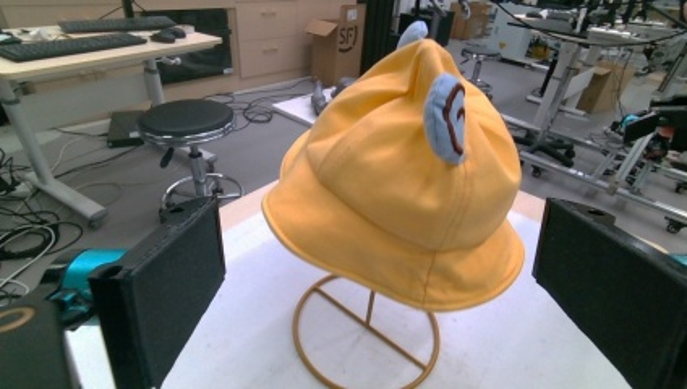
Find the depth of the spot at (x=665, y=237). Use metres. 1.641 m
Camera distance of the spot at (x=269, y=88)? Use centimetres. 297.1 cm
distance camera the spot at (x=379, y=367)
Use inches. 13.7 in
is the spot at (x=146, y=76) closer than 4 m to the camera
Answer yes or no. yes
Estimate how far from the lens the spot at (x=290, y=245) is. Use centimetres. 21.7 cm
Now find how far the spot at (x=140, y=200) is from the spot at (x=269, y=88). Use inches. 67.1 in
